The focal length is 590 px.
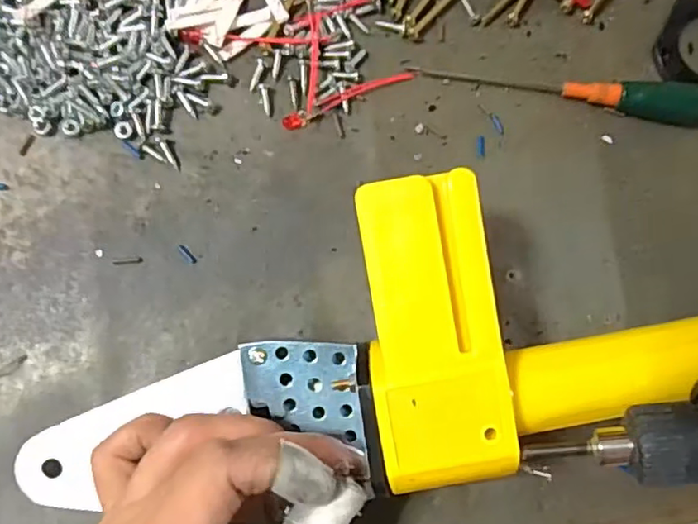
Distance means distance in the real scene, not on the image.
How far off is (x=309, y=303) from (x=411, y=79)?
0.114m

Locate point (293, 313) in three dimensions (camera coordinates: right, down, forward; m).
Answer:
(-0.024, 0.023, 0.256)

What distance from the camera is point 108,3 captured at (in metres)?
0.273

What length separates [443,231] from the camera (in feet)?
0.664

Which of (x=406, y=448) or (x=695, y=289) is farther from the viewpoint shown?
(x=695, y=289)

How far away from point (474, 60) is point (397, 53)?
37 millimetres

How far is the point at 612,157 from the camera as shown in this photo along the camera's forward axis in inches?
10.99

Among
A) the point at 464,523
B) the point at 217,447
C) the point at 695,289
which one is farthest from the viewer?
the point at 695,289

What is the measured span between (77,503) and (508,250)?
206 mm

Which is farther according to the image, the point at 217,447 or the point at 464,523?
the point at 464,523

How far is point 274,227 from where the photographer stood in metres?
0.262

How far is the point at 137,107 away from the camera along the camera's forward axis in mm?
267

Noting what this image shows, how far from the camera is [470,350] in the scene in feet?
0.652

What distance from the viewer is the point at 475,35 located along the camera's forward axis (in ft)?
0.942

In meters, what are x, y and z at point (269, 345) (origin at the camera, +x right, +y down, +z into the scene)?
(-0.030, 0.032, 0.225)

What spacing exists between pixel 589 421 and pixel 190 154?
7.78 inches

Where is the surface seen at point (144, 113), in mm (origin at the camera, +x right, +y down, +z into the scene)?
(-87, -63, 267)

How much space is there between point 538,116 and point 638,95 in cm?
4.7

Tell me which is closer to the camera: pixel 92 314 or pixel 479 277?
pixel 479 277

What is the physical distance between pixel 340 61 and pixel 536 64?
95 millimetres

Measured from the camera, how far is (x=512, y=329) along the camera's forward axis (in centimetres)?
26.1

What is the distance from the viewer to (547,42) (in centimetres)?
29.0

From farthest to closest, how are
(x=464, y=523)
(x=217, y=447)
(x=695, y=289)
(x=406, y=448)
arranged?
(x=695, y=289), (x=464, y=523), (x=406, y=448), (x=217, y=447)
